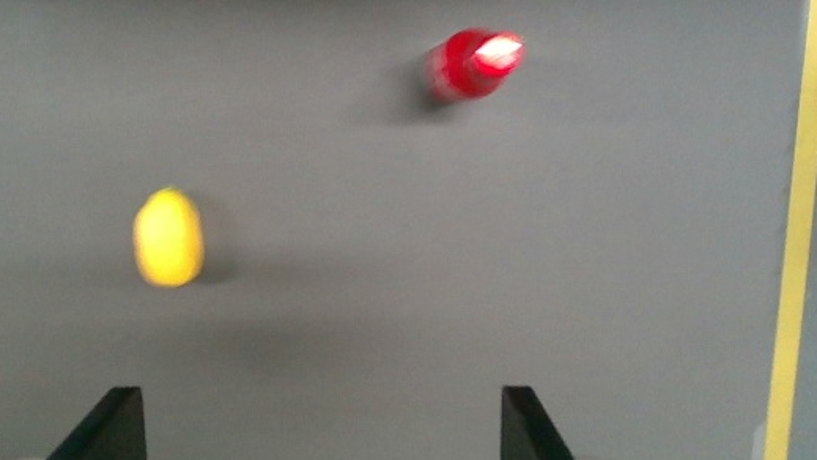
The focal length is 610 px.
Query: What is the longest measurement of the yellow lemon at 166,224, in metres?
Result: About 0.085 metres.
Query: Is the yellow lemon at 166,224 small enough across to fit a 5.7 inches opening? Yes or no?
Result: Yes.
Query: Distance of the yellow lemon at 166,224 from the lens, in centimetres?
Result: About 51.4 centimetres.
